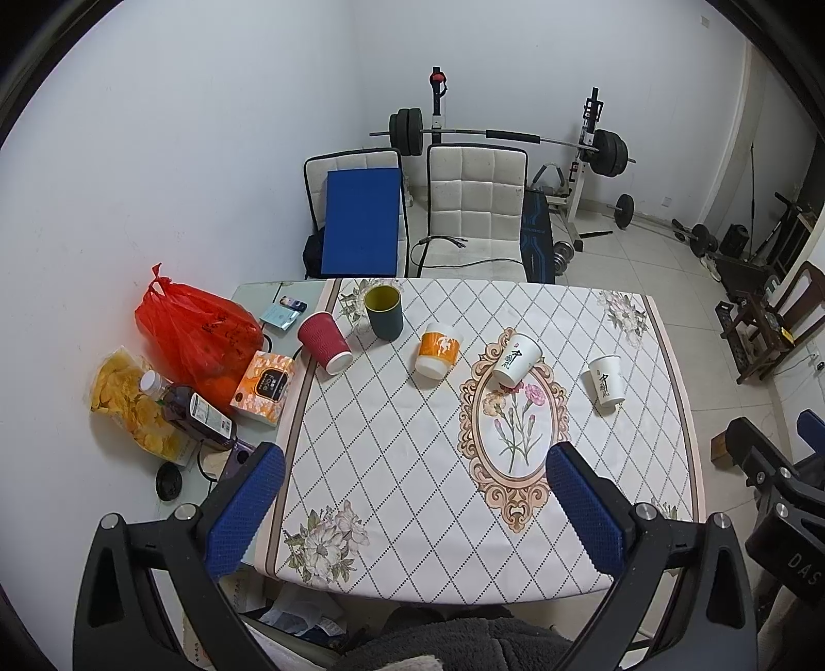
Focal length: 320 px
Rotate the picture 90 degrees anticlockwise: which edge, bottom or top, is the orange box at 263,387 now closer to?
bottom

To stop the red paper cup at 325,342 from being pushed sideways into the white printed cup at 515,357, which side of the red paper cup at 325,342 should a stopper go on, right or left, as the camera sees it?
right

